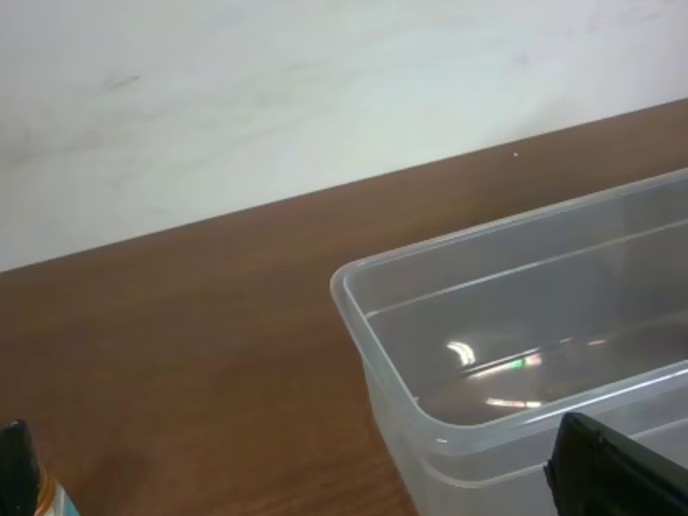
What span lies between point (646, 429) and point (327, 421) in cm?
17.3

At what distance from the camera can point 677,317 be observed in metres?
0.37

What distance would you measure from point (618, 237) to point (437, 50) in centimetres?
34.7

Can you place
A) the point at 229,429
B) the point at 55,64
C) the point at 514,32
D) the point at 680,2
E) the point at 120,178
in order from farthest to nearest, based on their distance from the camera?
the point at 680,2 → the point at 514,32 → the point at 120,178 → the point at 55,64 → the point at 229,429

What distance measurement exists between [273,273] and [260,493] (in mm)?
230

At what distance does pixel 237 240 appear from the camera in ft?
1.81

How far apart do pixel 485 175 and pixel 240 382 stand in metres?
0.38

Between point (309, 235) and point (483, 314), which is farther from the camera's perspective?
point (309, 235)

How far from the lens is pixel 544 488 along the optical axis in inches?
8.65

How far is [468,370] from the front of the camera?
34.7cm

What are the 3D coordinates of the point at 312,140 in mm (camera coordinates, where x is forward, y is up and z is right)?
(606, 133, -37)

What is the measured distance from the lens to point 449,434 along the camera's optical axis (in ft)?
0.64

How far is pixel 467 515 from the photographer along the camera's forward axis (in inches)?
8.72

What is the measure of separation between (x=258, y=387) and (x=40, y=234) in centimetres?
36.4

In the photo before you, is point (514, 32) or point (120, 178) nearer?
point (120, 178)

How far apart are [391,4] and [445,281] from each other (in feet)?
1.23

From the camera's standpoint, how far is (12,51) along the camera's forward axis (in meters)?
0.48

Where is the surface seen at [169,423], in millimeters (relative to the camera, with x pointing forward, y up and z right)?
(342, -109, -115)

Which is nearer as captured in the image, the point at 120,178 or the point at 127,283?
the point at 127,283

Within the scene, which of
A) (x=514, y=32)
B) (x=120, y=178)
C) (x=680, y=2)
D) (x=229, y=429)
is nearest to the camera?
(x=229, y=429)

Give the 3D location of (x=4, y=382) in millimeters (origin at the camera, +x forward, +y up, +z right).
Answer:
(401, -99, -271)

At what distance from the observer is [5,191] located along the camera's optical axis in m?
0.53

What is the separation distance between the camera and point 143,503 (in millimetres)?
290
